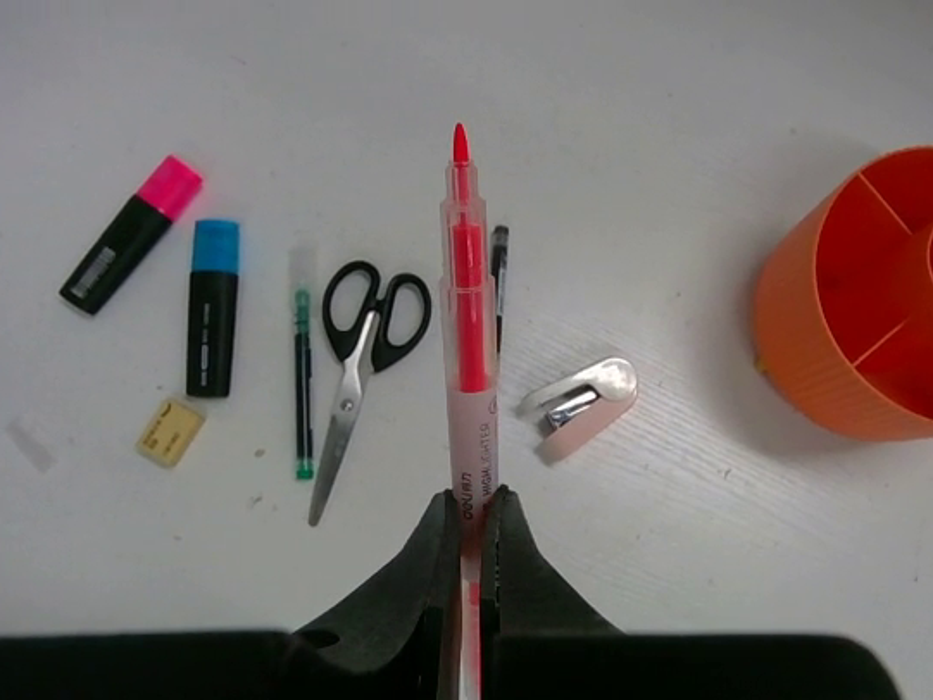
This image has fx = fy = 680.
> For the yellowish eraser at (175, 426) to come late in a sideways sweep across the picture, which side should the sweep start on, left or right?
right
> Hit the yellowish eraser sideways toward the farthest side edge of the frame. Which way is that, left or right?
right
